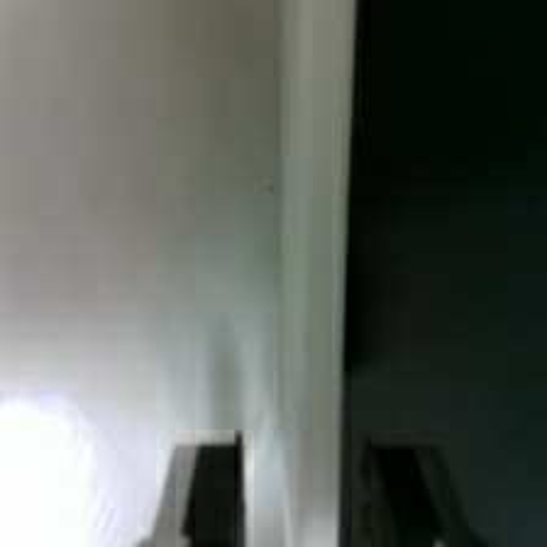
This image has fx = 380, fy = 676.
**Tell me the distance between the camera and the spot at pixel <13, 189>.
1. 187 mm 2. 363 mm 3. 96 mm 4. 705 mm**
3.

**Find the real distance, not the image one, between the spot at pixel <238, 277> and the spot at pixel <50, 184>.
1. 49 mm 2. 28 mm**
1.

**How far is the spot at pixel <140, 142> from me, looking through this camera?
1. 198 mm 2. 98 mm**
2.

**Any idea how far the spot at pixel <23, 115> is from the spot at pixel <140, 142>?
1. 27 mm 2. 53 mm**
1.

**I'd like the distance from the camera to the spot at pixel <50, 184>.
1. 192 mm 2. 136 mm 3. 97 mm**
3.

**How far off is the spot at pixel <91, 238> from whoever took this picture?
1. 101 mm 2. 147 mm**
1.

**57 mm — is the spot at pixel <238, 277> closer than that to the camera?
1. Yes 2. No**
2.

